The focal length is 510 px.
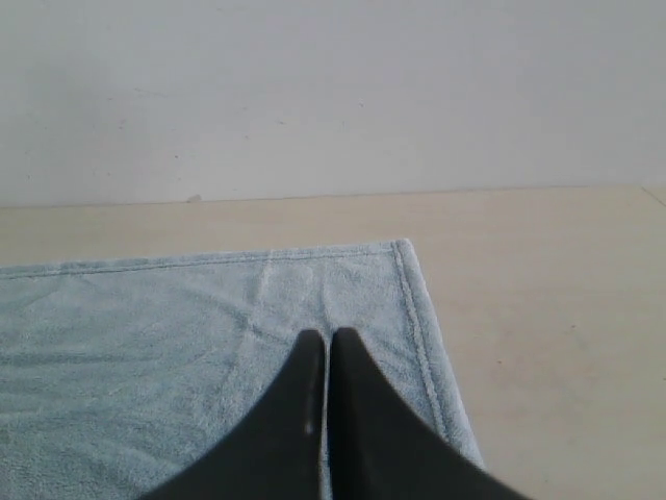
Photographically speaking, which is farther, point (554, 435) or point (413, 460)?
point (554, 435)

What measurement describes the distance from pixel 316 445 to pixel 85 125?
0.688 metres

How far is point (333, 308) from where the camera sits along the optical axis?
47.0cm

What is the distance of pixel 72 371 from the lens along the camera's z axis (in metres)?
0.416

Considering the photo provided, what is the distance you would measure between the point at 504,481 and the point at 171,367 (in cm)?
25.7

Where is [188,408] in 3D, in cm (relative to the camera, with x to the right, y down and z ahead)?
(-10.3, 13.1, 37.4)

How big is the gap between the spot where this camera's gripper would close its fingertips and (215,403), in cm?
28.6

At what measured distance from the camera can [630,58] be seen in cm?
59.2

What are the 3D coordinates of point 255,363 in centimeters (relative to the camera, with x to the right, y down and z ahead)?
(-6.1, 10.8, 41.2)

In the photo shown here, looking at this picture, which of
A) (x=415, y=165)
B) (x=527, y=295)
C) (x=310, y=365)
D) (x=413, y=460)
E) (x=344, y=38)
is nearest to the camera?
(x=413, y=460)

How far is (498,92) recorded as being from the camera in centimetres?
61.8

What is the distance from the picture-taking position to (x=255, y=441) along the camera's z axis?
72 millimetres

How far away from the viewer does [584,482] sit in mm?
306

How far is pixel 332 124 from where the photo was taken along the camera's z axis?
649 millimetres

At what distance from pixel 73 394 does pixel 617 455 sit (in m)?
0.381

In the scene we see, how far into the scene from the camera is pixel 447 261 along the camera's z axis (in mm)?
532

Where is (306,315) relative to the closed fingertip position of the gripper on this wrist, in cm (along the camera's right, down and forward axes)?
(-2.2, 4.7, 34.3)

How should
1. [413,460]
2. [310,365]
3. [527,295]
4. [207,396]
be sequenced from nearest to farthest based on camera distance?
[413,460] → [310,365] → [207,396] → [527,295]

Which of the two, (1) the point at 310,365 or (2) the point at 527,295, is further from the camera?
(2) the point at 527,295

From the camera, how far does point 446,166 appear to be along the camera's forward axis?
2.202 feet

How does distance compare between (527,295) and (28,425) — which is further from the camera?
(527,295)

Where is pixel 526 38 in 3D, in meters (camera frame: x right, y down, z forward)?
(0.220, -0.214, 0.585)

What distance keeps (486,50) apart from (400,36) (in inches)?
3.97

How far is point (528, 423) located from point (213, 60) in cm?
50.4

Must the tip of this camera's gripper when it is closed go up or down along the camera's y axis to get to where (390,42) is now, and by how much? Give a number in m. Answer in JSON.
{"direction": "up", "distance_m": 0.246}

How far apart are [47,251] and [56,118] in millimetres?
177

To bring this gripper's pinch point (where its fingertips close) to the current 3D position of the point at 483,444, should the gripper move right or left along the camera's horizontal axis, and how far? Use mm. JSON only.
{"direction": "right", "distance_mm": 99}
